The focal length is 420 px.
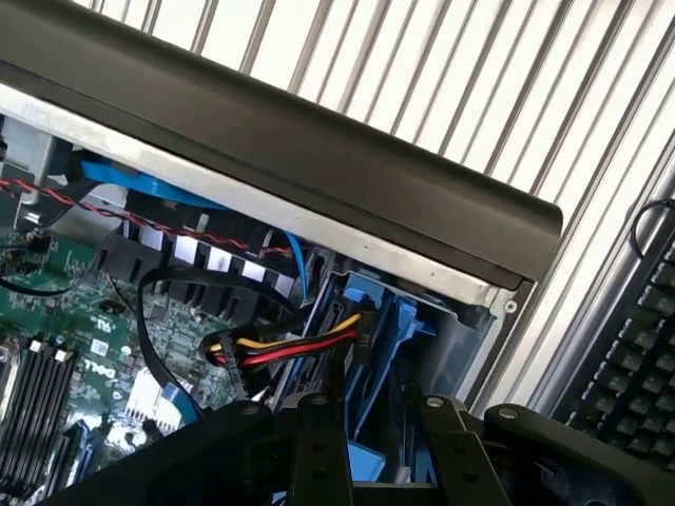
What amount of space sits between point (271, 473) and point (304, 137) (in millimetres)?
110

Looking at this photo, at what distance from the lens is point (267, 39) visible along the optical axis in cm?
31.0

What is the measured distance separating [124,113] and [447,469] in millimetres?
157

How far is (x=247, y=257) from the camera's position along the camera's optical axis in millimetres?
232

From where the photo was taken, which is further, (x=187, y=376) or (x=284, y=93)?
(x=187, y=376)

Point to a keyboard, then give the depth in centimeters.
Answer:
[634, 359], 30.4 centimeters

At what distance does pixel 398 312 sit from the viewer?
208 mm

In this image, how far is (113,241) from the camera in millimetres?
240

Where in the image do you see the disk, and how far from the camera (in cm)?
[364,465], 19.2 cm

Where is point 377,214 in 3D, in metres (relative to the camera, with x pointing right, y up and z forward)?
(0.015, 0.016, 0.156)

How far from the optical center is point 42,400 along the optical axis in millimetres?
341

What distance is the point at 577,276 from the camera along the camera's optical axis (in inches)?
13.18

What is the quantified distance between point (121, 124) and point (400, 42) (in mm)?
230

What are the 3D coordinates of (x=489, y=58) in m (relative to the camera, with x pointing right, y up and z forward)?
(0.115, 0.150, 0.311)

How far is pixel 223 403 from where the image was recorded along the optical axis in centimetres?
34.0

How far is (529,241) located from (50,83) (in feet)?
0.62

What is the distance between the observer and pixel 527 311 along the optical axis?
343mm

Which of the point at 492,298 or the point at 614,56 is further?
the point at 614,56

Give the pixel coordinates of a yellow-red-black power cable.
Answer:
(289,346)

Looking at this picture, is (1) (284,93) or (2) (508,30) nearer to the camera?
(1) (284,93)
